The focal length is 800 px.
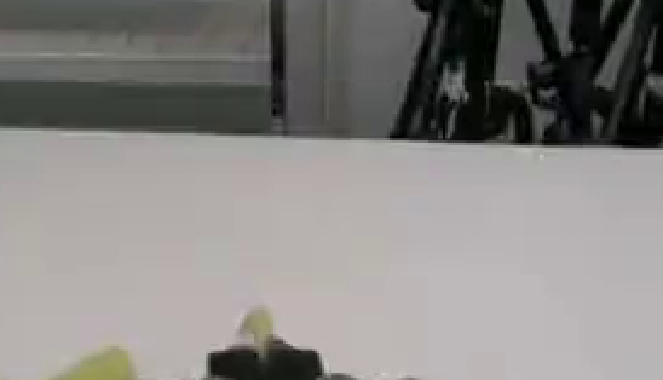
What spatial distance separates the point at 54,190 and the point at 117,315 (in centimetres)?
17.0

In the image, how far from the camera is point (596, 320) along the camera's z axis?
0.401 meters

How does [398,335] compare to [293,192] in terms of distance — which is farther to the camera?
[293,192]

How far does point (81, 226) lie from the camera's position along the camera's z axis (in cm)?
48.2

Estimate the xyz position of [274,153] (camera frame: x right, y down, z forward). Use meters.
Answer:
(-0.044, -0.027, 0.592)

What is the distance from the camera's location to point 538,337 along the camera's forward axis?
0.387 m

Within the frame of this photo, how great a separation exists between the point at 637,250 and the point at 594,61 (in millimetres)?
747

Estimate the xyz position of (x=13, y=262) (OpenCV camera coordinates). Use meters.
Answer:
(-0.182, 0.041, 0.440)

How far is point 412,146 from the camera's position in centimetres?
60.6

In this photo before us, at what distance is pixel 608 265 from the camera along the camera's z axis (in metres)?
0.451

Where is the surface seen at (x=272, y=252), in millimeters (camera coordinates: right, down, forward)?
(-35, 36, 457)

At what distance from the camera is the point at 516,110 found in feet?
3.691

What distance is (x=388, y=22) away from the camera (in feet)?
4.922

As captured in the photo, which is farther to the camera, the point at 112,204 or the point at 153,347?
the point at 112,204

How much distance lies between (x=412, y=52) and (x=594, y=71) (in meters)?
0.425

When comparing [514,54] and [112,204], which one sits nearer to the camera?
[112,204]

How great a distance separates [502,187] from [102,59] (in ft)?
2.266

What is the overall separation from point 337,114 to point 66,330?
120.4 cm

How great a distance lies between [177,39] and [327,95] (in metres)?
0.428

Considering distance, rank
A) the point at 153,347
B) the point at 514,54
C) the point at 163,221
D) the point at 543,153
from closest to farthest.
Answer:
the point at 153,347 → the point at 163,221 → the point at 543,153 → the point at 514,54

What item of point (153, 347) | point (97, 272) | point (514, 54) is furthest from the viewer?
point (514, 54)

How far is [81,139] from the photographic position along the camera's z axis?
61.4 cm

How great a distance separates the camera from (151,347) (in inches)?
14.64
